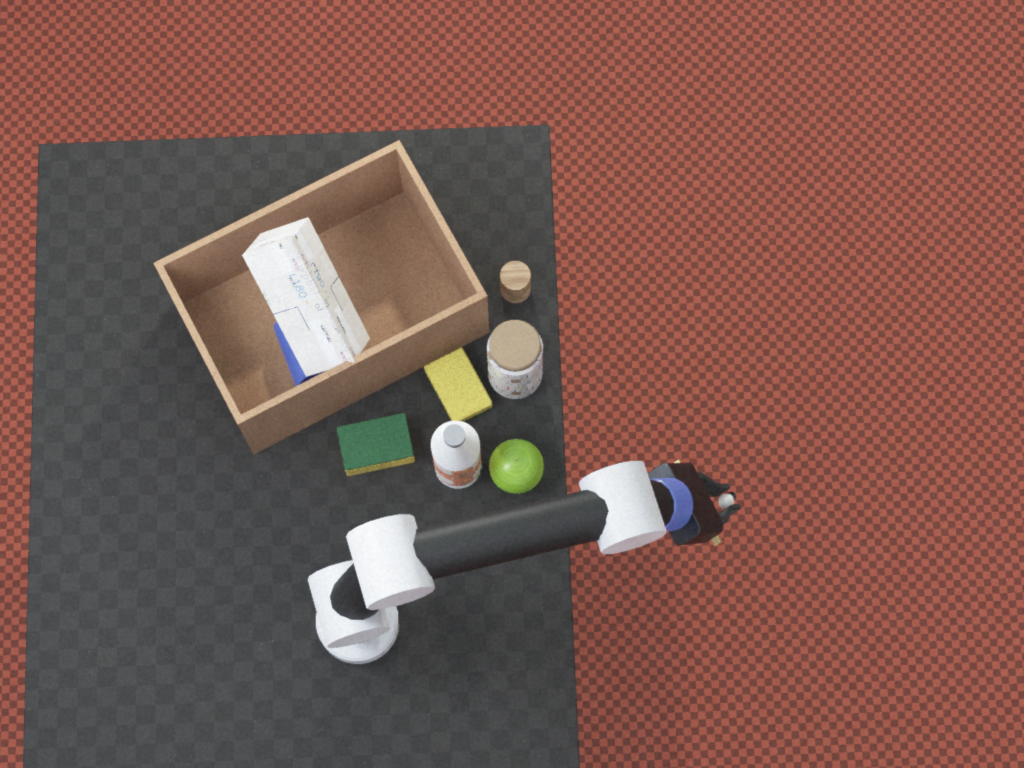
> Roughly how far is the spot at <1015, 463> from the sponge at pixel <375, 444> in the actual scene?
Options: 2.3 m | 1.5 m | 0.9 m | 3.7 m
1.5 m
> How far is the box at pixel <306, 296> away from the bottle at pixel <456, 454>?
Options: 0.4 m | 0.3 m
0.3 m
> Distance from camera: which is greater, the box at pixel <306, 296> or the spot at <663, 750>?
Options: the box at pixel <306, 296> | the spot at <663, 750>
the spot at <663, 750>
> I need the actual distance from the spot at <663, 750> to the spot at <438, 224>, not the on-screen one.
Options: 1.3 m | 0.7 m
1.3 m
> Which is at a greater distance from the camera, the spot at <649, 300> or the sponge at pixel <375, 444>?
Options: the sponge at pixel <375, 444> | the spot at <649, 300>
the spot at <649, 300>
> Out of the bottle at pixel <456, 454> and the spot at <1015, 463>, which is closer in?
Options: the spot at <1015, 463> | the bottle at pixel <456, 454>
the bottle at pixel <456, 454>
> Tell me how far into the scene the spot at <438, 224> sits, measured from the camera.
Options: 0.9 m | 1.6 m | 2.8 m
2.8 m
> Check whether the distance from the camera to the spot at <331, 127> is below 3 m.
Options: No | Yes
No
